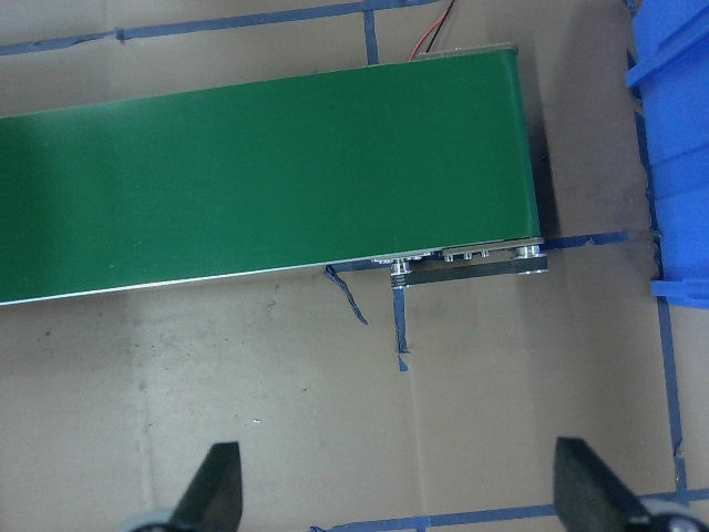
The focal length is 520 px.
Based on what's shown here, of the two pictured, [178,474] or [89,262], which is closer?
[89,262]

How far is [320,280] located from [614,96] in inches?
12.47

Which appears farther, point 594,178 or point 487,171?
point 594,178

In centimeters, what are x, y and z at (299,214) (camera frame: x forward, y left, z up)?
(40.5, 4.5, 4.1)

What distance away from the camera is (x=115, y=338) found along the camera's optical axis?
18.81 inches

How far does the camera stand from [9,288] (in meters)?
0.411

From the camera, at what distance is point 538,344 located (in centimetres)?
46.8

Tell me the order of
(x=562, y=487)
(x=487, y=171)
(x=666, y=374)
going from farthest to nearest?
(x=666, y=374), (x=487, y=171), (x=562, y=487)

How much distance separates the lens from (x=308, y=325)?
474mm

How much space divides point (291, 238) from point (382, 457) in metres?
0.219

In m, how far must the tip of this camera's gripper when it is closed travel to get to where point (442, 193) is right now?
0.274

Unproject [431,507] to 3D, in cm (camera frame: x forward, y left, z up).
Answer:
(46.7, -6.8, -21.9)

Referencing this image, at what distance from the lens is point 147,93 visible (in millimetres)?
482

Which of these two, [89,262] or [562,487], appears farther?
[89,262]

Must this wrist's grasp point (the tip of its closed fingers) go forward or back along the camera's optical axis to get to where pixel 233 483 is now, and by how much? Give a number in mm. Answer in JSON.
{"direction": "back", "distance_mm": 22}

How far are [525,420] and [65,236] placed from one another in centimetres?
42.2

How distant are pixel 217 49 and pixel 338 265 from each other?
232 mm

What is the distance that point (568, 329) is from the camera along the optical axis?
467mm

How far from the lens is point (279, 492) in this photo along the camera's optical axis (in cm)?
47.1

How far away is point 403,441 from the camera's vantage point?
1.539ft

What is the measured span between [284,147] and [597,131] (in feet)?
0.937

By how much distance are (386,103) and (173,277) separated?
0.709 feet

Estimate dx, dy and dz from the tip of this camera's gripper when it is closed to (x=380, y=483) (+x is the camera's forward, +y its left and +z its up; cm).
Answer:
(30.9, -1.0, -14.1)

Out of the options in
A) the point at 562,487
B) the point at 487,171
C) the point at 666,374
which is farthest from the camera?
the point at 666,374

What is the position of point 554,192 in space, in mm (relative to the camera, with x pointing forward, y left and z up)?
(470, -180, 67)

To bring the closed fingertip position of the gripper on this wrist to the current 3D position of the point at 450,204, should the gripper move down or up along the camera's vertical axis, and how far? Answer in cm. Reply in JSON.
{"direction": "up", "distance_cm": 10.6}

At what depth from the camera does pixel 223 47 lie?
0.481m
